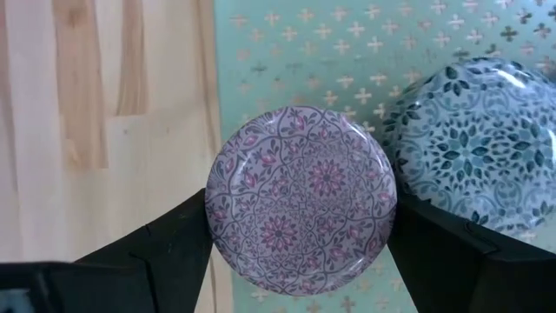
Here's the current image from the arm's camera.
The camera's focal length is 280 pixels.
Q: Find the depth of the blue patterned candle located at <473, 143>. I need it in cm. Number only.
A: 8.8
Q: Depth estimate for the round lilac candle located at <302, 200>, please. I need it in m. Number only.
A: 0.089
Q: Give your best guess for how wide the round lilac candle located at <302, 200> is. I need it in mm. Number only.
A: 60
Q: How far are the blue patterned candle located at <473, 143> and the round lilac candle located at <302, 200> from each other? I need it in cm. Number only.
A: 5.7
